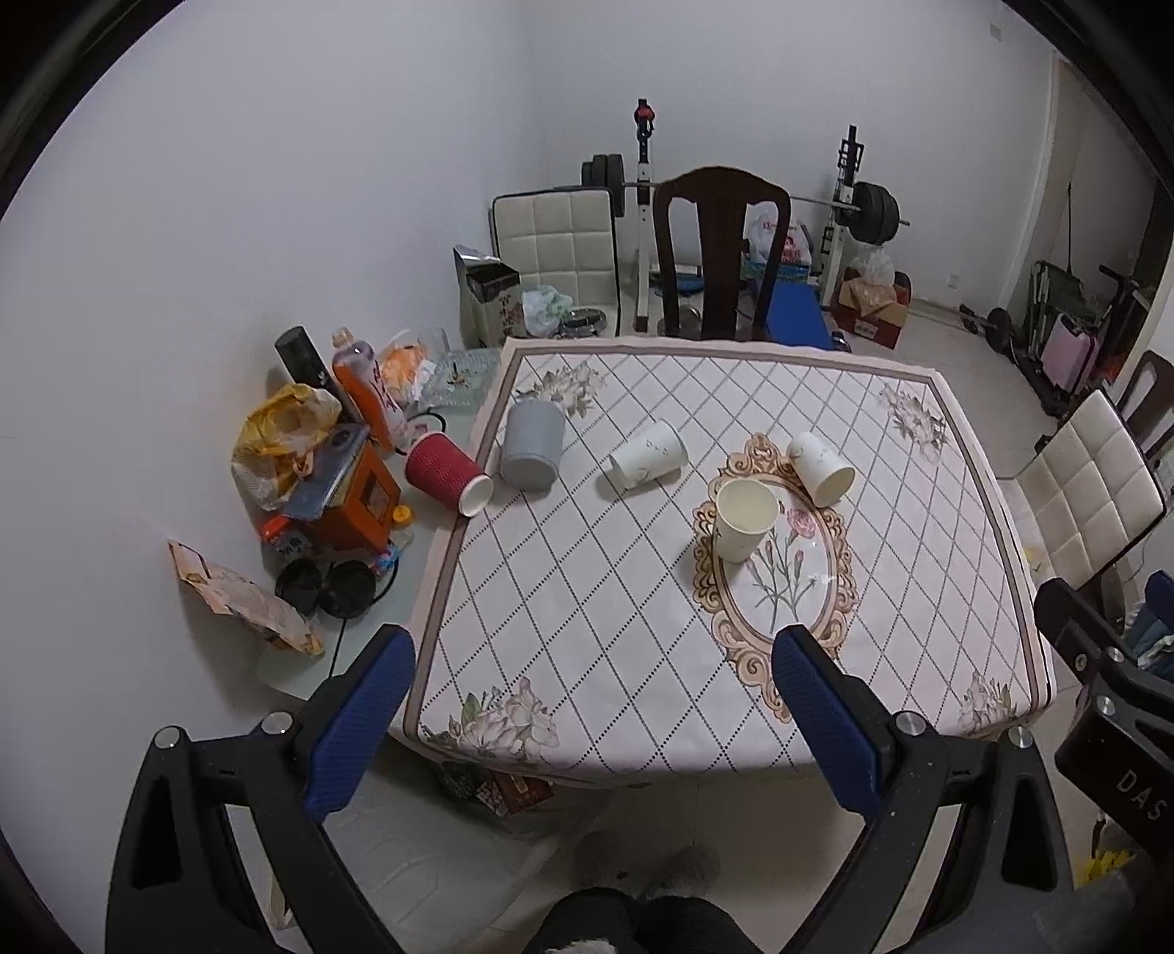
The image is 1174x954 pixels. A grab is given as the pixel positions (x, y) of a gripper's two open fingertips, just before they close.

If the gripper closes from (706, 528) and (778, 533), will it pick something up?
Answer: Yes

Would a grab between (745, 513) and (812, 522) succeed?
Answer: No

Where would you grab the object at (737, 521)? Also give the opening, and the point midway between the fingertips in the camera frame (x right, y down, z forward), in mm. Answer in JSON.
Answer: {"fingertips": [[707, 507], [777, 533]], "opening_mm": 90, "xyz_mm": [178, 26, 507]}

